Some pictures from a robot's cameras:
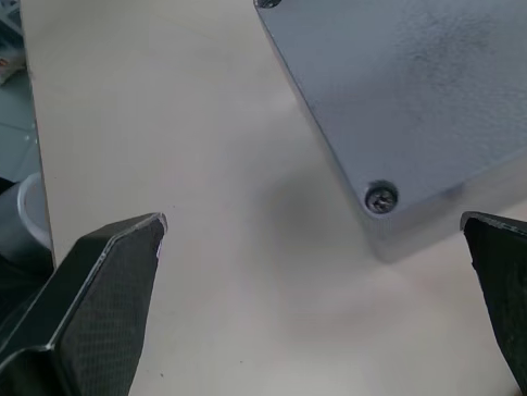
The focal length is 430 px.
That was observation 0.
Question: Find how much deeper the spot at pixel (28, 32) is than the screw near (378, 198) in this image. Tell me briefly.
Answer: Close to 0.170 meters.

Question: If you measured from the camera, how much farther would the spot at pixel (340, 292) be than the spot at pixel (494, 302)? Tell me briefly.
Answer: Just about 0.064 meters.

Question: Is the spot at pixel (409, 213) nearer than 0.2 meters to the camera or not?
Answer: Yes

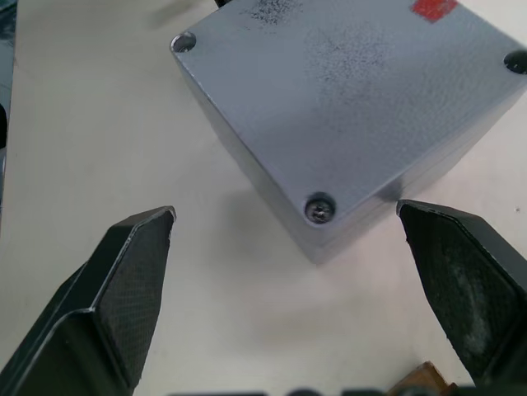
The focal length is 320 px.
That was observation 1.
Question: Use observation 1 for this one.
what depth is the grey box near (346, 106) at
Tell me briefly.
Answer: 0.090 meters or so.

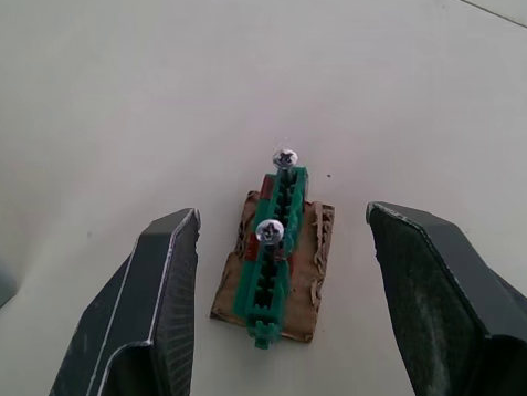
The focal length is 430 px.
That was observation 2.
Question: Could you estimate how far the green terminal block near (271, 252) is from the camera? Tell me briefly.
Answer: Somewhere near 0.111 meters.

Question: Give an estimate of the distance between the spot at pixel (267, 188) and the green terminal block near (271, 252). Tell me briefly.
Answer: Around 0.022 meters.

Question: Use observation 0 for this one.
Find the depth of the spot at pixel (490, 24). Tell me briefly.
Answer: Around 0.103 meters.

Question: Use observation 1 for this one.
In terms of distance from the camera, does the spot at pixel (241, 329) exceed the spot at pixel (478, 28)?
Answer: Yes

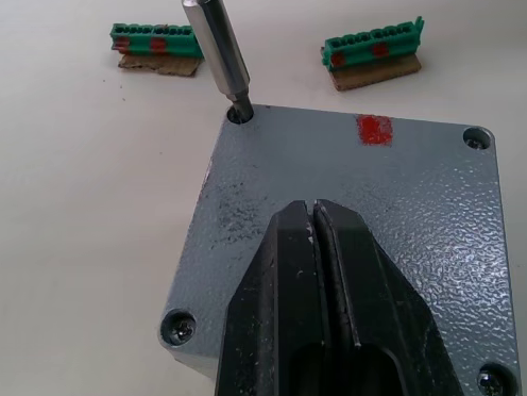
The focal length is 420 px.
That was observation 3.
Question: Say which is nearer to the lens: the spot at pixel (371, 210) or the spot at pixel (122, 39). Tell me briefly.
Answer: Going with the spot at pixel (371, 210).

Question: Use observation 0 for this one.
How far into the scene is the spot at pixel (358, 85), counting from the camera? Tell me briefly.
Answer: Somewhere near 0.110 meters.

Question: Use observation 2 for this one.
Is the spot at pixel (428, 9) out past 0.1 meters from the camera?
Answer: Yes

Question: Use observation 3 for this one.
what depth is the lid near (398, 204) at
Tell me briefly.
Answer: Approximately 0.095 meters.

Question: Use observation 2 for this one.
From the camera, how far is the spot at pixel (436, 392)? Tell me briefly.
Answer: Its depth is about 0.068 meters.

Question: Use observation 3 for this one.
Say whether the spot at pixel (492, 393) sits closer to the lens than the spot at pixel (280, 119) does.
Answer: Yes

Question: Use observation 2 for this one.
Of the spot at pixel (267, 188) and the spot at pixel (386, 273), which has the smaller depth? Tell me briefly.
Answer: The spot at pixel (386, 273) sits closer.

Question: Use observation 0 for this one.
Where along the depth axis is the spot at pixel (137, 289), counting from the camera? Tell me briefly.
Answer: I'd estimate 0.084 meters.

